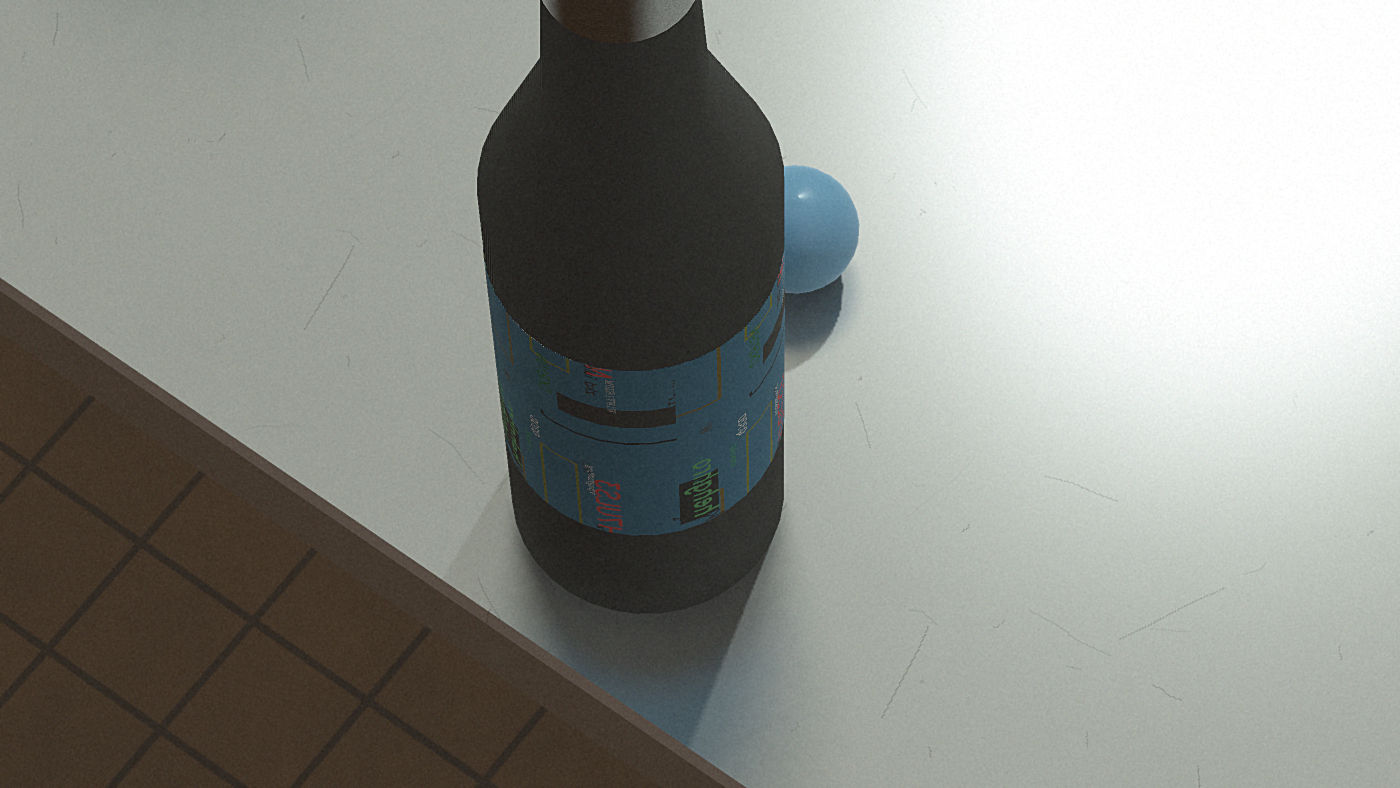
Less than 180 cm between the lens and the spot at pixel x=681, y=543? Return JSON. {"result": true}
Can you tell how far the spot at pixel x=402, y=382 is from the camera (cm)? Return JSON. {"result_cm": 107.6}
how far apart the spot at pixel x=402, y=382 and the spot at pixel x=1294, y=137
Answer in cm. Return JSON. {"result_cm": 21.1}
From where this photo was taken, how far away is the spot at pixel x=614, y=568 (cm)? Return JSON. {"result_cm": 103.1}
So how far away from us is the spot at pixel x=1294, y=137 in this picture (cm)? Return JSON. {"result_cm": 110.1}
